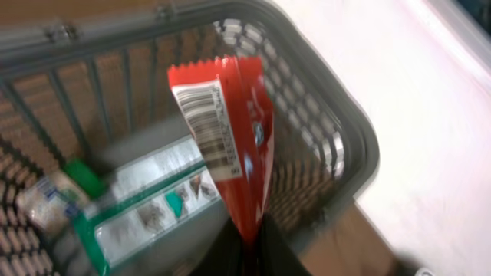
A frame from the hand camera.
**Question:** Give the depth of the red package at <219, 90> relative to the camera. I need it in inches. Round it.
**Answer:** 3 in.

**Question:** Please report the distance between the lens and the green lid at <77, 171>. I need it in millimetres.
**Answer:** Maybe 339 mm.

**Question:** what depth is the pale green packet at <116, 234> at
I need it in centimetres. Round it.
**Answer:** I'd estimate 37 cm.

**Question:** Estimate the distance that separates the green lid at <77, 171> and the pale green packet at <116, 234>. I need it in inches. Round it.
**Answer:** 4 in

